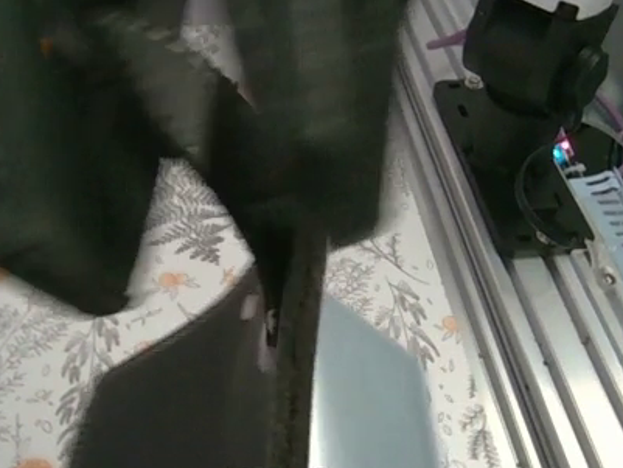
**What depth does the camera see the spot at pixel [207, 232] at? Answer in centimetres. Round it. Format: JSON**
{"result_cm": 50}

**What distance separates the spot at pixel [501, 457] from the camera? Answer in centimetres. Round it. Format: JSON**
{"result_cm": 39}

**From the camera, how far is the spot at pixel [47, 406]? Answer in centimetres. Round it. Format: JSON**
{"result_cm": 39}

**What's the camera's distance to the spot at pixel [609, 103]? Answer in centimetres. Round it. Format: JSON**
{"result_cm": 61}

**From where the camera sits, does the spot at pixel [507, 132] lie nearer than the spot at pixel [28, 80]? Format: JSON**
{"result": false}

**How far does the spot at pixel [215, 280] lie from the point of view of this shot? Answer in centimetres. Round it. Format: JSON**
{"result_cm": 47}

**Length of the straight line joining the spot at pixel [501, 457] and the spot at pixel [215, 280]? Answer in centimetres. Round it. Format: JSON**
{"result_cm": 22}

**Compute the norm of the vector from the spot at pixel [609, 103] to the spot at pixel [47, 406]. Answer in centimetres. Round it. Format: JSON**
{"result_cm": 52}

